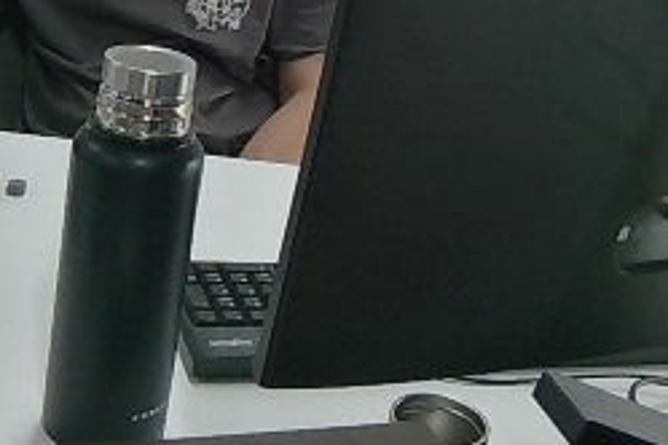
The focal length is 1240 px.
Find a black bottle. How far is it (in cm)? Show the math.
Location: (132, 154)
Edge pixels: (64, 239), (186, 255)
Span in the image = √((186 − 64)² + (255 − 239)²) = 123 px
True span ≈ 6.5 cm
Depth = focal length × true span ÷ span in the image = 1240 × 6.5 ÷ 123 = 65.5 cm
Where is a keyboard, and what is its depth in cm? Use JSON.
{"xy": [229, 296], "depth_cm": 86.4}
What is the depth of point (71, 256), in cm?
66.3
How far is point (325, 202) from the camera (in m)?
0.506
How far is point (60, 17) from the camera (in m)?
1.469
